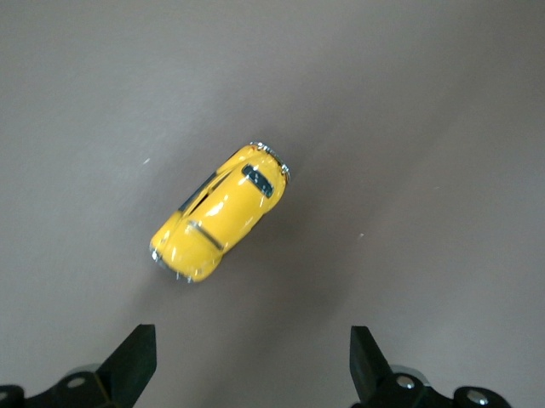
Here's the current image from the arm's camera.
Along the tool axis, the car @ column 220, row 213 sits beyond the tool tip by 5 cm.
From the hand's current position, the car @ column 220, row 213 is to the left.
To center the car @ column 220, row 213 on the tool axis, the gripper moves 2 cm to the left and 5 cm up.
